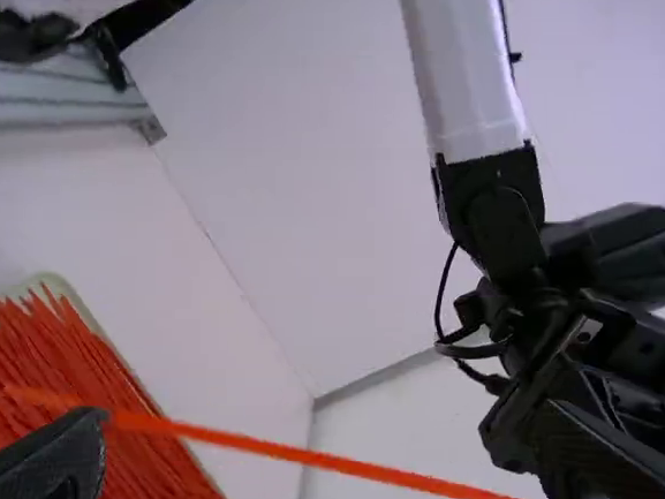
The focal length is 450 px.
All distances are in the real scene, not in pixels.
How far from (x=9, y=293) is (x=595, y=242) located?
48.7 cm

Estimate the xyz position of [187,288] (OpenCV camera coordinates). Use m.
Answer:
(-0.235, 0.064, 0.723)

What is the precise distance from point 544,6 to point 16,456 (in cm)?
88.8

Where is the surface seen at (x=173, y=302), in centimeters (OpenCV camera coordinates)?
(-23.8, 7.9, 66.6)

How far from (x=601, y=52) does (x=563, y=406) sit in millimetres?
855

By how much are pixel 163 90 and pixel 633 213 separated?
0.769 m

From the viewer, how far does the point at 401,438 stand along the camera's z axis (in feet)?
2.535

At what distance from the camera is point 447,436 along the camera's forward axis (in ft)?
2.392

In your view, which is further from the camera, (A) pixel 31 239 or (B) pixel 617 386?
(A) pixel 31 239

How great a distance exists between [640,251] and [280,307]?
718 mm

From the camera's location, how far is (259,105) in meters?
0.807

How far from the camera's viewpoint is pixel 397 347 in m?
0.934

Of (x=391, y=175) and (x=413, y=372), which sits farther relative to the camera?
(x=413, y=372)

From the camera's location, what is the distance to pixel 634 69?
76.2cm

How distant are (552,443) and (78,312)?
0.507 m

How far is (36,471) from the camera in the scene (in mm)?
71

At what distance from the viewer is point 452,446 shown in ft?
2.311

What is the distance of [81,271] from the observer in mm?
522

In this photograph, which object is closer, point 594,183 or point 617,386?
point 617,386

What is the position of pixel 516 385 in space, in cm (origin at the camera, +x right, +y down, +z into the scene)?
(9.7, 7.1, 23.6)

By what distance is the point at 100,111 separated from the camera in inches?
26.06

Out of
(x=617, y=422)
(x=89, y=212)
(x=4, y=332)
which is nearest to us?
(x=617, y=422)

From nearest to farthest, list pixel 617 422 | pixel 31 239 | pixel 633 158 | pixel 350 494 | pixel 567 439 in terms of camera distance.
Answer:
pixel 567 439 → pixel 617 422 → pixel 31 239 → pixel 350 494 → pixel 633 158
